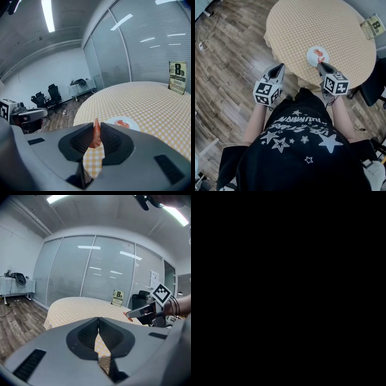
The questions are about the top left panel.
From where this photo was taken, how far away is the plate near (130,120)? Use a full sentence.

The range from the camera to the plate near (130,120) is 20.8 centimetres.

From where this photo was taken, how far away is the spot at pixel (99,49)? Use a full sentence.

The range from the camera to the spot at pixel (99,49) is 139.6 centimetres.

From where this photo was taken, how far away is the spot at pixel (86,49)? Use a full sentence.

The range from the camera to the spot at pixel (86,49) is 205.6 centimetres.

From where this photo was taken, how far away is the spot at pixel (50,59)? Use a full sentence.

The range from the camera to the spot at pixel (50,59) is 204.1 centimetres.

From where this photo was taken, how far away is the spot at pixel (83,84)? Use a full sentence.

The range from the camera to the spot at pixel (83,84) is 229.4 centimetres.

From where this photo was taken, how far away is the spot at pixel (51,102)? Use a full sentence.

The range from the camera to the spot at pixel (51,102) is 196.0 centimetres.

